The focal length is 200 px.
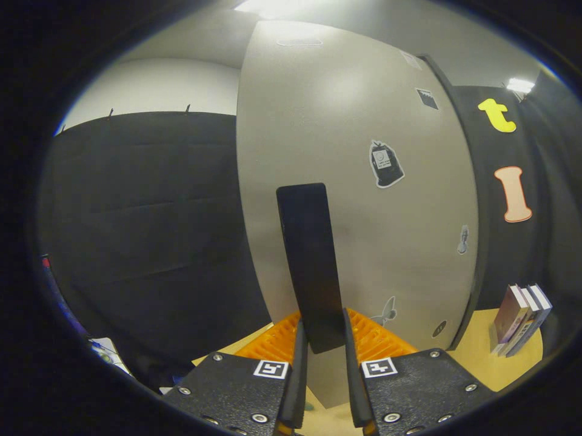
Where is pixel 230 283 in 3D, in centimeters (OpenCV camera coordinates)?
(-37.9, 43.8, 110.7)

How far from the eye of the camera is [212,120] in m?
1.16

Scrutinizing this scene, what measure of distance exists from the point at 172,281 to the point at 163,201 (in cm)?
47.3

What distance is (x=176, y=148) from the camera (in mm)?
981

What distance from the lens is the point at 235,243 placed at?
117.2 cm

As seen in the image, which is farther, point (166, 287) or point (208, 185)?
point (208, 185)

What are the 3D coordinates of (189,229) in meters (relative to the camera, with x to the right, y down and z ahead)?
(-0.566, 0.063, 0.998)

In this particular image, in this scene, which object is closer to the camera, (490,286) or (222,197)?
(490,286)

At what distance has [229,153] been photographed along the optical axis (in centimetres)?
121.5

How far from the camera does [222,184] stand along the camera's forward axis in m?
1.17

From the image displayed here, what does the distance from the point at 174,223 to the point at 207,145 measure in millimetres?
585

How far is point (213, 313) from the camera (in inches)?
39.08

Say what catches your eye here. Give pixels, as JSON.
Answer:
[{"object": "slab", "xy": [311, 261]}, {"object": "cabinet door", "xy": [353, 181]}]

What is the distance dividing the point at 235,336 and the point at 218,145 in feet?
4.63

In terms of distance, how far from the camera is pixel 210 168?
1.12m

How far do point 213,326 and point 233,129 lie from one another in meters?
1.47

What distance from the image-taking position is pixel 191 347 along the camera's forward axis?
32.84 inches
